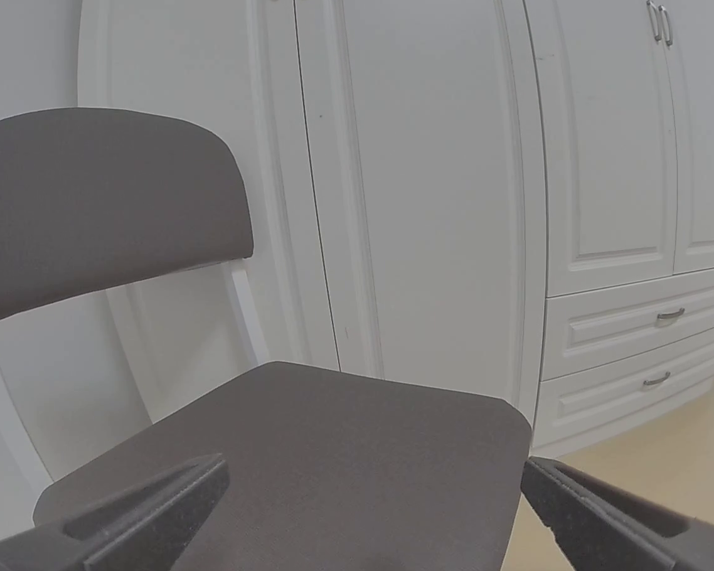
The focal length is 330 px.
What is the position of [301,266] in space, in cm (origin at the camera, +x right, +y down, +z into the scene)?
(-8.9, -3.1, 51.7)

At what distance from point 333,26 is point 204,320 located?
1.703ft

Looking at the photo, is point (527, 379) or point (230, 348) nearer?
point (230, 348)

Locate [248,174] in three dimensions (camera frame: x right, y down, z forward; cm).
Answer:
(-16.7, -17.2, 47.8)

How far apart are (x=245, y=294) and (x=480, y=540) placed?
16.68 inches

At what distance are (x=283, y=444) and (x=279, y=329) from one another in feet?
0.907

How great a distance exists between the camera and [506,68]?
46.2 centimetres

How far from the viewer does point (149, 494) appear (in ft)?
0.200

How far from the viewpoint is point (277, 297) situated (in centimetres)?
52.5

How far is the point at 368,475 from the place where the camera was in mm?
228

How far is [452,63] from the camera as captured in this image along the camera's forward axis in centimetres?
45.7

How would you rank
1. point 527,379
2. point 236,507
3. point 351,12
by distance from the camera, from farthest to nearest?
1. point 527,379
2. point 351,12
3. point 236,507

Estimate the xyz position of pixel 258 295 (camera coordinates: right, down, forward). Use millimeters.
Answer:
(-161, 15, 521)

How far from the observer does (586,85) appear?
0.472 meters

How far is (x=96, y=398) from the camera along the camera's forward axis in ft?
2.044

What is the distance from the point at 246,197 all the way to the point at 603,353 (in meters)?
0.782

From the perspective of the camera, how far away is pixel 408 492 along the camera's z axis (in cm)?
20.6

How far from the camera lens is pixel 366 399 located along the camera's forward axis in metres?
0.339

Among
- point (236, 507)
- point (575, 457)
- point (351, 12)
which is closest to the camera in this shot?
point (236, 507)

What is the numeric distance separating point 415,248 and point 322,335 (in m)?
0.212

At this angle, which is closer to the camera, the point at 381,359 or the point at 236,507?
the point at 236,507

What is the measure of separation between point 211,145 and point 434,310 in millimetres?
433

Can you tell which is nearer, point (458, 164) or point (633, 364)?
point (458, 164)
